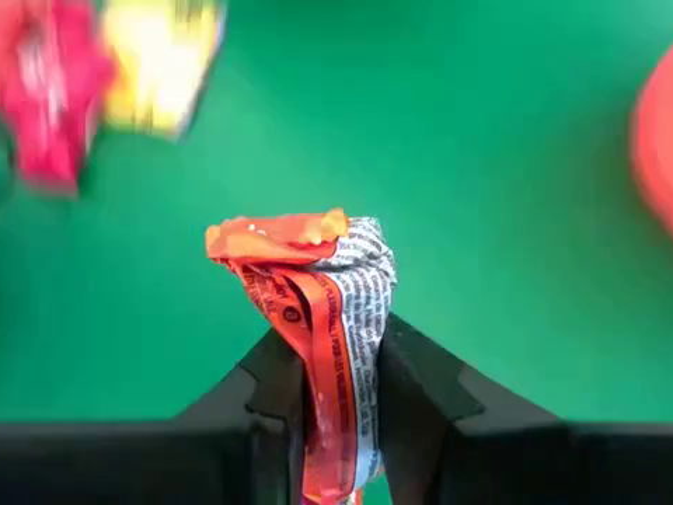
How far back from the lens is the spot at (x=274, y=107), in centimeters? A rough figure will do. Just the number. 26
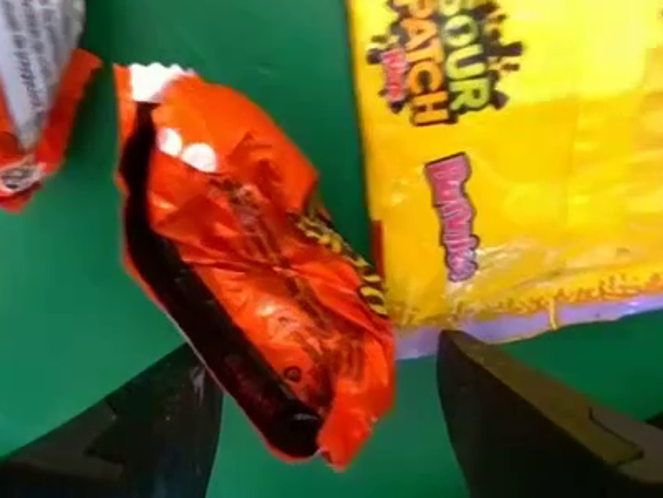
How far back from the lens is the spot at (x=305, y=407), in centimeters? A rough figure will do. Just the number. 9
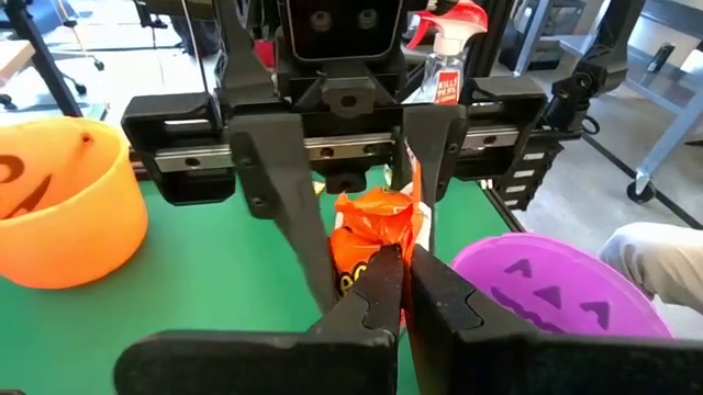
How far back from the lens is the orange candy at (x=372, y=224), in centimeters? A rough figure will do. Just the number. 12
